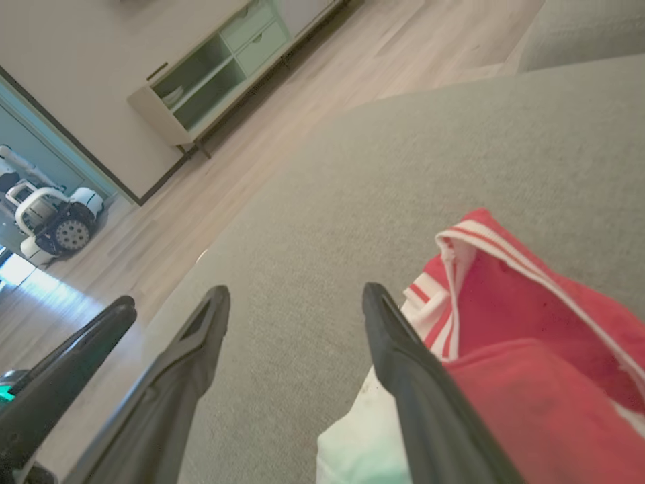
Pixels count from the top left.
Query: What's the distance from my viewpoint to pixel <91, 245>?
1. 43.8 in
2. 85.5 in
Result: 2
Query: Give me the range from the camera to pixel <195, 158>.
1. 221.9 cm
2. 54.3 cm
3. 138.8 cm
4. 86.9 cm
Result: 1
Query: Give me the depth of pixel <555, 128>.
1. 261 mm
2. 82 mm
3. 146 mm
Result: 1
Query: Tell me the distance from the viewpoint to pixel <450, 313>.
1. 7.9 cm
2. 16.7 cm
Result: 2
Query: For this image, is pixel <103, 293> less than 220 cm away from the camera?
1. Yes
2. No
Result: 1
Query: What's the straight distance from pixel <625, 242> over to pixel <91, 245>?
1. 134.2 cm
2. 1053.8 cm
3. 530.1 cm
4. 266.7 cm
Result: 4
